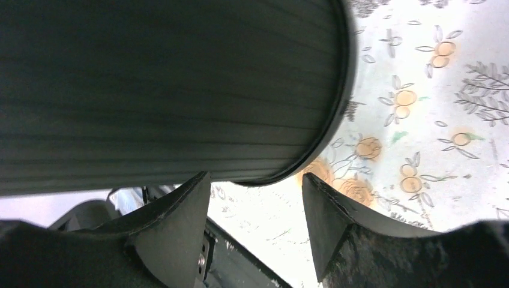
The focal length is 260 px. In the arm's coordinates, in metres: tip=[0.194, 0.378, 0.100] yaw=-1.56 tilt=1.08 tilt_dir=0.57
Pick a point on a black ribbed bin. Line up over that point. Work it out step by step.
Black ribbed bin: at (159, 90)
Going straight down, the gripper lands at: (338, 166)
Error right in the picture ≈ -0.013 m
Error up in the picture ≈ 0.045 m
Picture right, in the arm's axes = (cos(yaw), sin(yaw)) = (cos(-1.56), sin(-1.56)) = (0.011, -1.000)
Picture up, in the arm's axes = (-sin(yaw), cos(yaw)) = (1.000, 0.011)
Move = error right × picture right + error up × picture up = -0.013 × (0.011, -1.000) + 0.045 × (1.000, 0.011) = (0.045, 0.013) m
Goal = tip + move = (0.194, 0.378) + (0.045, 0.013) = (0.239, 0.391) m
Length of the move = √(0.045² + 0.013²) = 0.047 m
Already lined up (within 0.02 m)? 0.047 ≥ 0.02, so no
